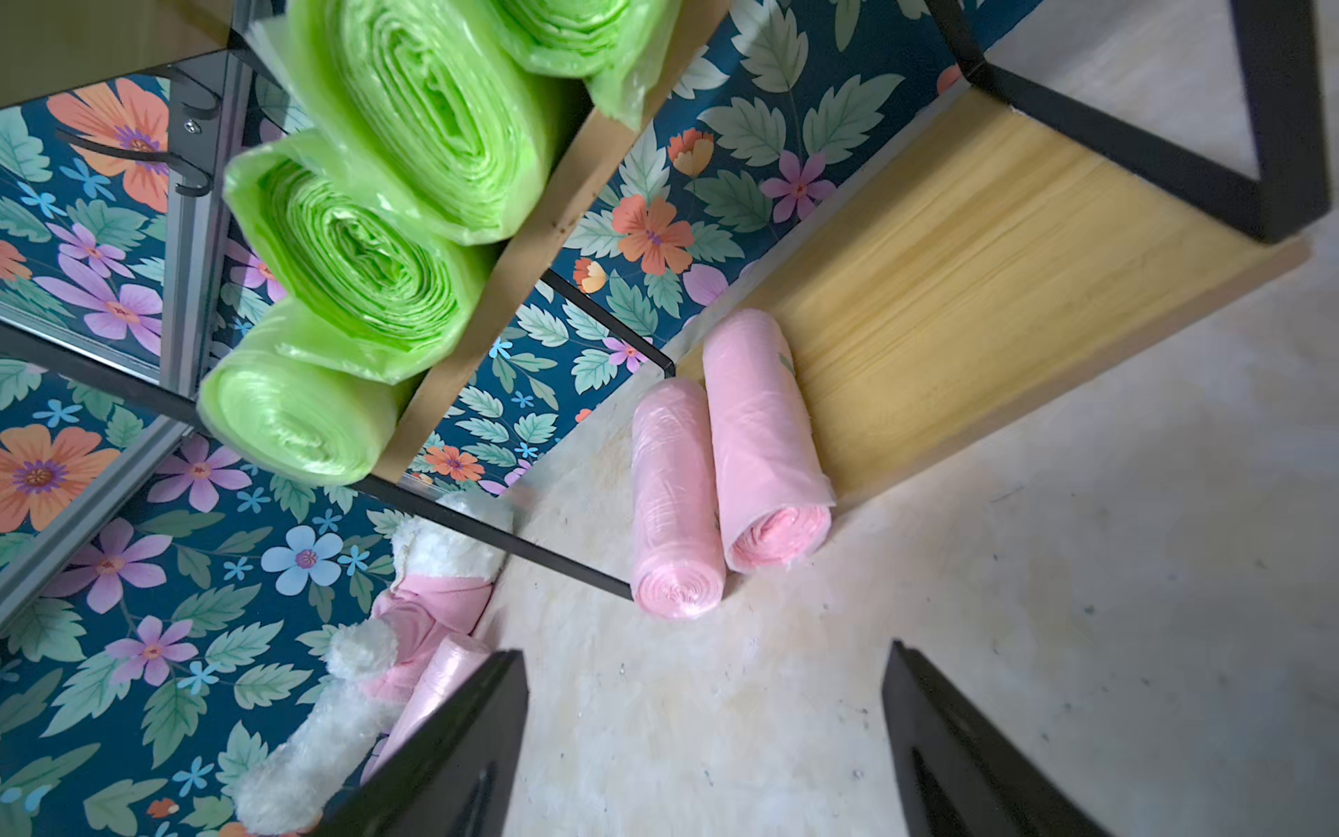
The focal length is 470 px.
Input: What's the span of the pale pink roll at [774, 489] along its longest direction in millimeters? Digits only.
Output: 132
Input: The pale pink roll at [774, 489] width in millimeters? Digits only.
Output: 45
